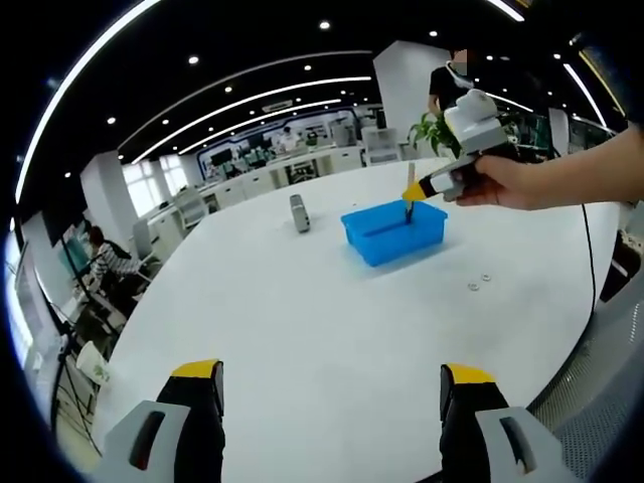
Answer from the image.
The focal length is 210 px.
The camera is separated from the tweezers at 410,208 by 12.4 inches.
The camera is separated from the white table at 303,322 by 10.6 inches.
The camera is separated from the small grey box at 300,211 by 18.7 inches.
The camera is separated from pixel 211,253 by 21.3 inches.
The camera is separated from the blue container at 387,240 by 12.6 inches.
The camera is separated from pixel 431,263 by 12.4 inches.
